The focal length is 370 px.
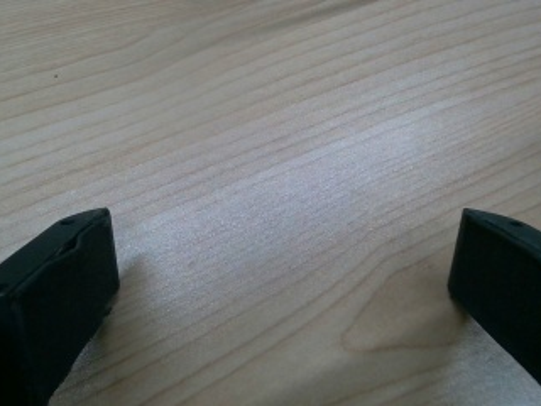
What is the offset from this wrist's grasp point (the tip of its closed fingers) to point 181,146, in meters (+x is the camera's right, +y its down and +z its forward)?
(-0.031, -0.026, 0.005)

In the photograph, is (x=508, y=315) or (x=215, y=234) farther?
(x=215, y=234)

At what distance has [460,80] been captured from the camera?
0.138 metres

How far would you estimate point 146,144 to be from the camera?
118 mm

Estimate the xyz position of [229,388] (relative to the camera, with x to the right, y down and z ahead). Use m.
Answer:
(-0.010, 0.045, 0.088)

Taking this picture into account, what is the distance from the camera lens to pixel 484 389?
9.2cm

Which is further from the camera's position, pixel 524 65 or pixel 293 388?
pixel 524 65

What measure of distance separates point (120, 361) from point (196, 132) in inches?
2.83

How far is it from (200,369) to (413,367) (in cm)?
5.3

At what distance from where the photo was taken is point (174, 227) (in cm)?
10.6

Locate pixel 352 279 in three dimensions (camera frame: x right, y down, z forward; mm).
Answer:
(22, 21, 103)

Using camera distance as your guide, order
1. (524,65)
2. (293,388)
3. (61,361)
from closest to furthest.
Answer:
(61,361)
(293,388)
(524,65)

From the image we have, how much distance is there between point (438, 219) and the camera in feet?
0.369

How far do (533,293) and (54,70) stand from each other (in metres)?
0.156

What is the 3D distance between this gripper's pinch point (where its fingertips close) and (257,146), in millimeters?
28

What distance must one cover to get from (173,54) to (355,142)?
0.076m

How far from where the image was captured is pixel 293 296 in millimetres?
99

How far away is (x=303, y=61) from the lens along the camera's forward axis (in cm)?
13.9

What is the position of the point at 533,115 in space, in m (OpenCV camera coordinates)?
(0.091, -0.030, 0.132)

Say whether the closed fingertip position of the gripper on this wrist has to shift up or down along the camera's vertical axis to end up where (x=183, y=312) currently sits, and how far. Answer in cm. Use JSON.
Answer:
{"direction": "down", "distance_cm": 2.1}

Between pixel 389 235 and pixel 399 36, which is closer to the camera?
pixel 389 235

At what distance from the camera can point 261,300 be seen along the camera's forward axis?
0.323 feet

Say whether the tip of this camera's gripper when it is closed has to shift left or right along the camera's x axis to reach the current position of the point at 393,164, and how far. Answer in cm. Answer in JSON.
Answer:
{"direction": "right", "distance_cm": 3.7}

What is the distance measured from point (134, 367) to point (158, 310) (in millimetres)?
15

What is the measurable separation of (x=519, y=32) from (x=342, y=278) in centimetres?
12.8

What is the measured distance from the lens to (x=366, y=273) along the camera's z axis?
0.340 ft

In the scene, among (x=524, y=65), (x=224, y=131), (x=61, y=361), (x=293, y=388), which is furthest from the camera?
(x=524, y=65)
